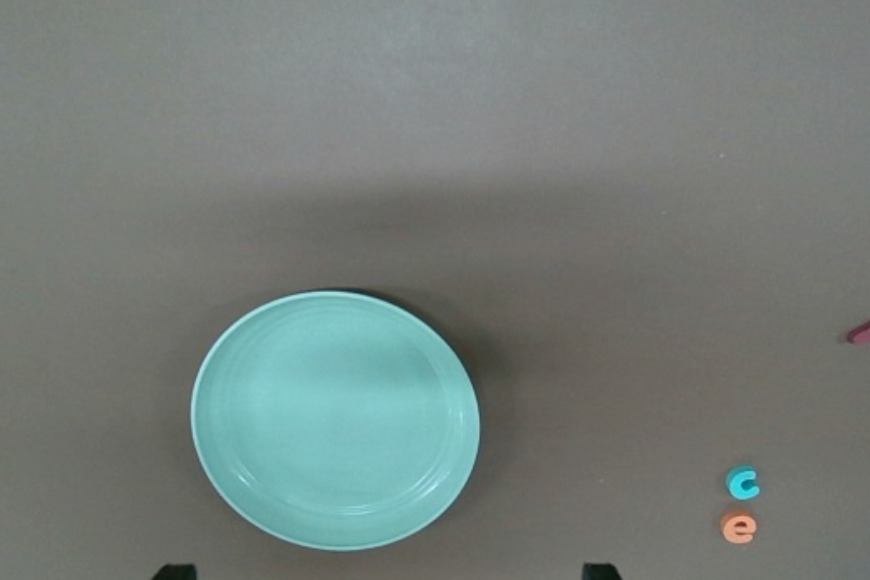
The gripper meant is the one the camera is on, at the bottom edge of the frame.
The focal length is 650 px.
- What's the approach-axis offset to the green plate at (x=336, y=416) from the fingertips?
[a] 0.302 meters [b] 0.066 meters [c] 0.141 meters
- [a] 0.302 meters
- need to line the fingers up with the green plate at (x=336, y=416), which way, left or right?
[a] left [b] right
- [a] left
